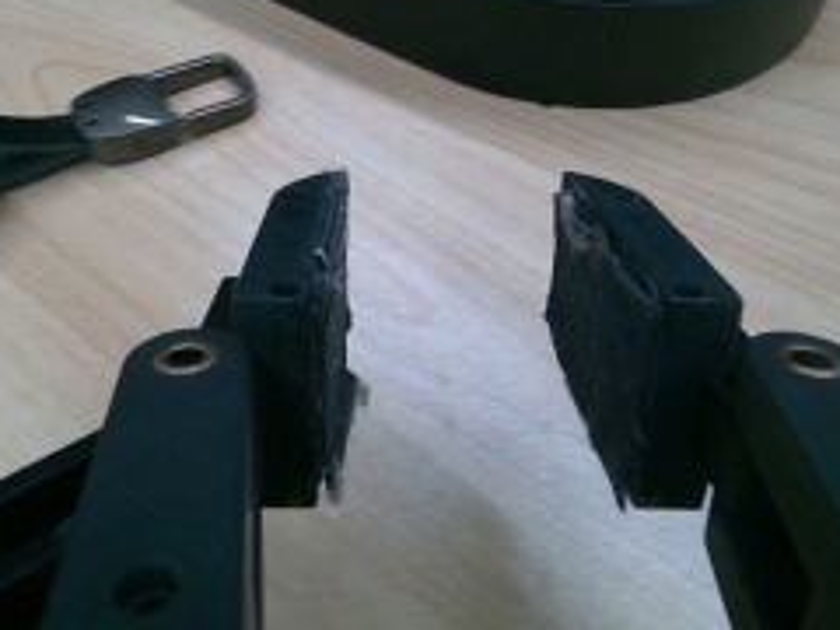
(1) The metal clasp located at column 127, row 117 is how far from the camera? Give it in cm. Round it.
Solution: Around 17 cm
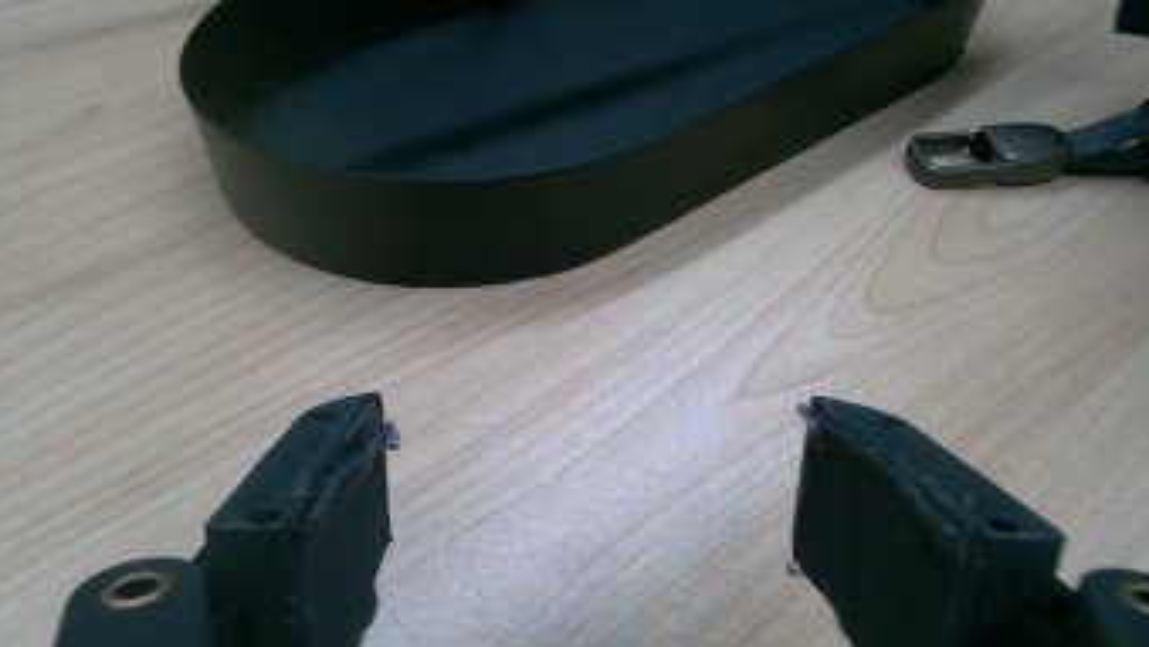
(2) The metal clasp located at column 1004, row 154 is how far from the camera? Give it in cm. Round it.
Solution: Around 21 cm
